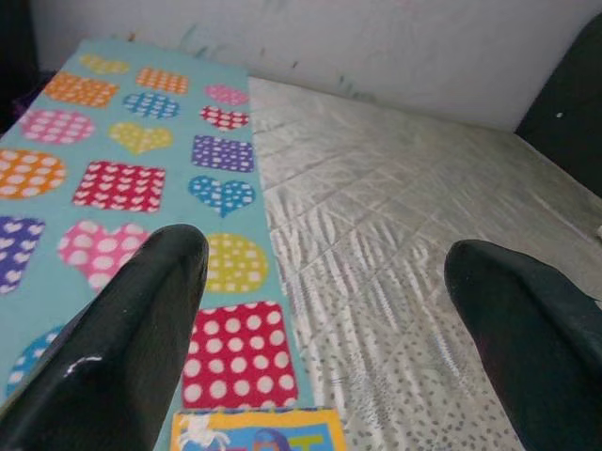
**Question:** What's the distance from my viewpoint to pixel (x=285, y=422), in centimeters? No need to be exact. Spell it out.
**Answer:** Forty-two centimetres.

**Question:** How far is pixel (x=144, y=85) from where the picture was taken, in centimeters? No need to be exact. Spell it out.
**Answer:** Ninety-nine centimetres.

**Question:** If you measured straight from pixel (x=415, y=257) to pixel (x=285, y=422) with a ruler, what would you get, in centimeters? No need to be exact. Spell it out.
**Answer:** Forty-three centimetres.

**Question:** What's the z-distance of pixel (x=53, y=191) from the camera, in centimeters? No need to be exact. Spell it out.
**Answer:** Sixty-one centimetres.

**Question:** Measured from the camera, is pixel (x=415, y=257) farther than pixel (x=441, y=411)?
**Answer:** Yes.

